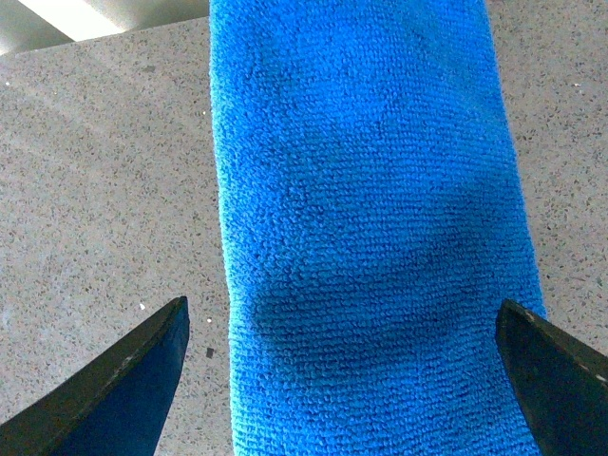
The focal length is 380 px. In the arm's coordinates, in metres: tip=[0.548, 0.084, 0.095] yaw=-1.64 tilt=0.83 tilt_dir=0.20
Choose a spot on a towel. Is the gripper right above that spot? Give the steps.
Towel: at (370, 218)
Where the gripper would land: (337, 313)
Error right in the image ~ 0.009 m
Error up in the image ~ 0.027 m
Image right, in the arm's axes = (cos(yaw), sin(yaw)) = (cos(-1.64), sin(-1.64)) = (-0.069, -0.998)
Image up, in the arm's axes = (-sin(yaw), cos(yaw)) = (0.998, -0.069)
Move = error right * image right + error up * image up = 0.009 * (-0.069, -0.998) + 0.027 * (0.998, -0.069) = (0.026, -0.011) m
New position = tip + move = (0.548, 0.084) + (0.026, -0.011) = (0.574, 0.073) m
Length of the move = sqrt(0.026**2 + (-0.011)**2) = 0.028 m
Lined up (within 0.02 m)? 0.028 >= 0.02, so no
